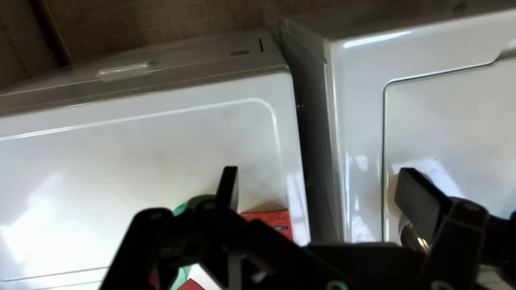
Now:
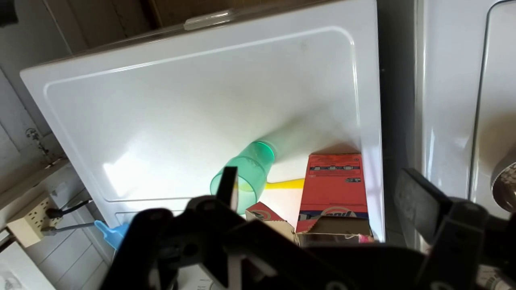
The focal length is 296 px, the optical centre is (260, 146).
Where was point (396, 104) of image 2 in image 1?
[315, 154]
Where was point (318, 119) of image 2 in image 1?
[245, 181]
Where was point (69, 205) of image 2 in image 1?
out of view
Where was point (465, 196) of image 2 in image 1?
[379, 239]
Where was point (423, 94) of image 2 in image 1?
[338, 156]
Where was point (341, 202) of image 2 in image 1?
hidden
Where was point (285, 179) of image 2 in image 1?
hidden
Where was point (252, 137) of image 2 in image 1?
[178, 200]
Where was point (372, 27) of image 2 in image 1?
[290, 100]
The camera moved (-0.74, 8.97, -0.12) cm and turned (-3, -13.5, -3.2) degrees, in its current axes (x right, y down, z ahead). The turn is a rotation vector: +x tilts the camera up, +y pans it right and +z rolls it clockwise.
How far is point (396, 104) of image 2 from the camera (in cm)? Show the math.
Match in image 1: (315, 154)
Lens distortion: small
Corrected for the turn = (315, 154) rotated by (3, 13.5, 3.2) degrees = (392, 144)
Shift in y = 144 - 104 = 40 px
Pixels from centre = 144 - 146 = -2 px
Depth = (focal length * move down - pixels from centre * move ahead) / shift = (296 * 8.97 - (-2) * (-0.12)) / 40 = (2655.12 - 0.24) / 40 = 2654.88 / 40 = 66.4 cm
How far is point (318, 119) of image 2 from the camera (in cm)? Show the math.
Match in image 1: (245, 181)
Lens distortion: small
Corrected for the turn = (245, 181) rotated by (3, 13.5, 3.2) degrees = (314, 167)
Shift in y = 167 - 119 = 48 px
Pixels from centre = 167 - 146 = 21 px
Depth = (focal length * move down - pixels from centre * move ahead) / shift = (296 * 8.97 - 21 * (-0.12)) / 48 = (2655.12 - (-2.52)) / 48 = 2657.64 / 48 = 55.4 cm
